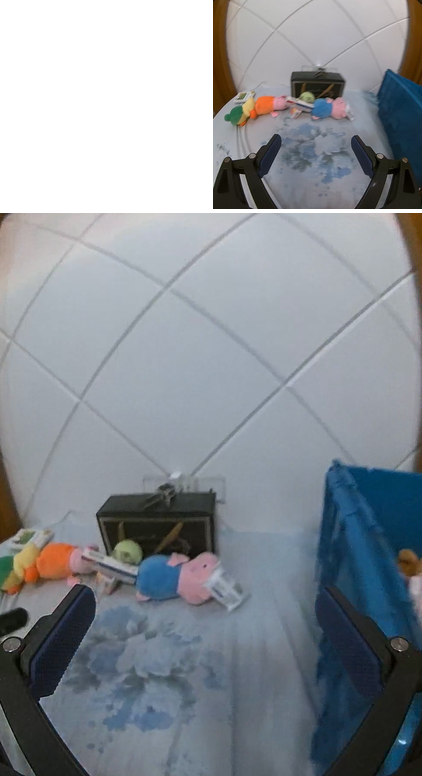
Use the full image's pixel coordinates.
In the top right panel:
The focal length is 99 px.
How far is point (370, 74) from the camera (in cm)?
67.0
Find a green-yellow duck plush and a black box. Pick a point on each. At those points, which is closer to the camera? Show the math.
Green-yellow duck plush: at (240, 113), depth: about 37.4 cm
Black box: at (318, 86), depth: about 48.0 cm
Compare the depths: 37.4 < 48.0
Closer to the camera: green-yellow duck plush
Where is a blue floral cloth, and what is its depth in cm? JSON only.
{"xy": [312, 152], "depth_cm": 36.5}
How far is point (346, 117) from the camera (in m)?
0.52
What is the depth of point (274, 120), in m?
0.47
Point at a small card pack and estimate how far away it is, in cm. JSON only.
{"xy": [244, 96], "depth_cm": 55.6}
